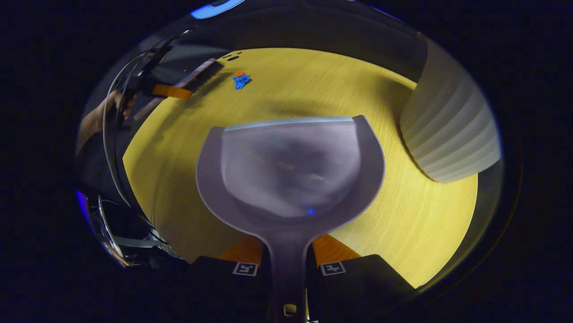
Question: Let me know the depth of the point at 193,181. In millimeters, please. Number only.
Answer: 208

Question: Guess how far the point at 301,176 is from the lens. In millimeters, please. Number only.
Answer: 153

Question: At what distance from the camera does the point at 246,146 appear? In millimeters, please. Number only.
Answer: 167

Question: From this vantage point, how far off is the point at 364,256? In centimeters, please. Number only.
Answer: 6

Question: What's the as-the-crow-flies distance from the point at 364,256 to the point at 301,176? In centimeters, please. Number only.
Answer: 11

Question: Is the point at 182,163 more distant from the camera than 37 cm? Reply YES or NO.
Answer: NO

